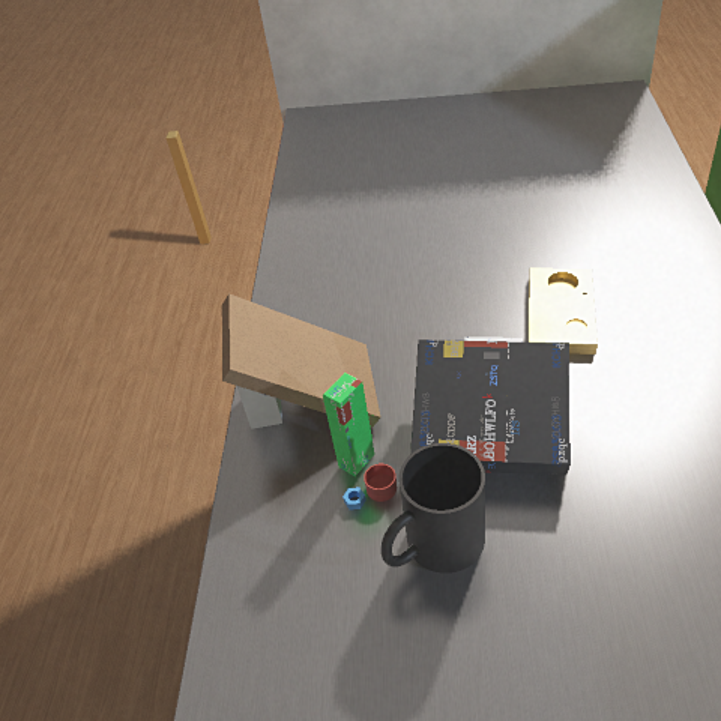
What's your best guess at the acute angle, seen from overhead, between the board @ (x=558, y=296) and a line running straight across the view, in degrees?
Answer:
81 deg
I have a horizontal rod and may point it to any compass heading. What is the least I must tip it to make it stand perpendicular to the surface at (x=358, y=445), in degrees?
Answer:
0 deg
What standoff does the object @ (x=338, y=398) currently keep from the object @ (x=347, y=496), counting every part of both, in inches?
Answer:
0.8 inches
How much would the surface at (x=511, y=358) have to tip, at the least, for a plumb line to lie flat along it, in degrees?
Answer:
68 deg
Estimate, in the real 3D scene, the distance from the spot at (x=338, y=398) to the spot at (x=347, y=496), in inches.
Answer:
4.4 inches
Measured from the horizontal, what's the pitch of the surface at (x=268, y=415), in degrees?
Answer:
90 deg
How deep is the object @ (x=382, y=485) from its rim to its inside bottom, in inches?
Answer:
0.6 inches
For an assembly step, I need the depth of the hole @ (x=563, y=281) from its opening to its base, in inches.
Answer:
0.4 inches
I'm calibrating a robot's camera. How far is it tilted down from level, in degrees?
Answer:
45 deg
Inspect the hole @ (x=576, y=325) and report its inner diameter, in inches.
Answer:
1.0 inches
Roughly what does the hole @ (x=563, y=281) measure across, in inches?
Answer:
1.6 inches
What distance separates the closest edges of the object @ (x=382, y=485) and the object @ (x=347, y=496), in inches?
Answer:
0.2 inches
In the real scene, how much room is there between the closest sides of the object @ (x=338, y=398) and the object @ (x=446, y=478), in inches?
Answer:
3.2 inches
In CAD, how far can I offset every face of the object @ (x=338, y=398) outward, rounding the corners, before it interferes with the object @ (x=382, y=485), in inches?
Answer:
0.7 inches
